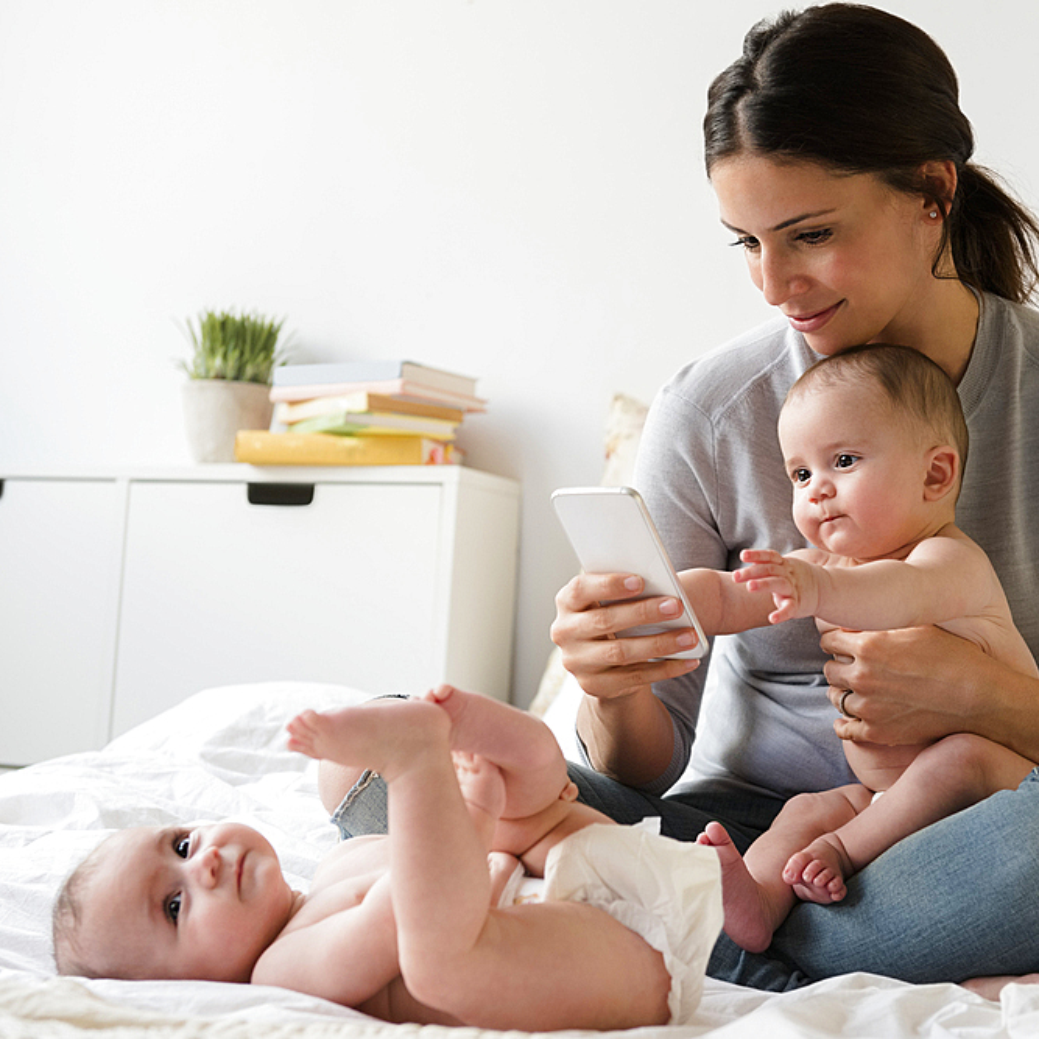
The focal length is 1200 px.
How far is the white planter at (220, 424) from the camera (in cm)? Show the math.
Edges: (184, 419), (270, 419)
Real size ≈ 16.3 cm
Size in the image = 270 - 184 = 86 px
Depth = focal length · real size / size in the image = 1200 · 16.3 / 86 = 227.4 cm
